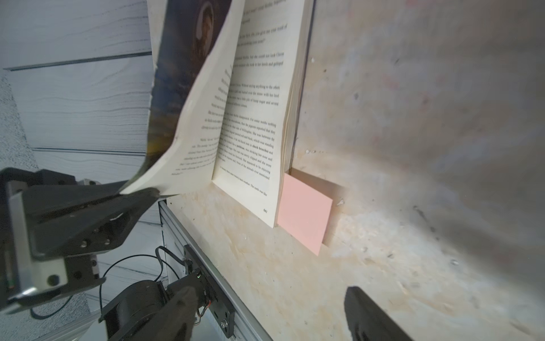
<question>up or down in the cam view to aim at the book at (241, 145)
[A] up
[B] down</question>
<answer>[A]</answer>
<question>Relative to the gripper, how far over to the left or right is the pink sticky note?
[A] 2.7 cm to the left
[B] 2.7 cm to the right</question>
<answer>[B]</answer>
<question>Camera view: the book left or right of the gripper?
[A] right
[B] left</question>
<answer>[B]</answer>
<question>Compute the distance along the gripper's forward axis from the finger tips to the book.
[A] 57.3 cm
[B] 16.2 cm
[C] 30.5 cm</question>
<answer>[B]</answer>
<question>How far forward of the tool tip is the pink sticky note, along the tool axis?
[A] 8.4 cm
[B] 12.7 cm</question>
<answer>[A]</answer>
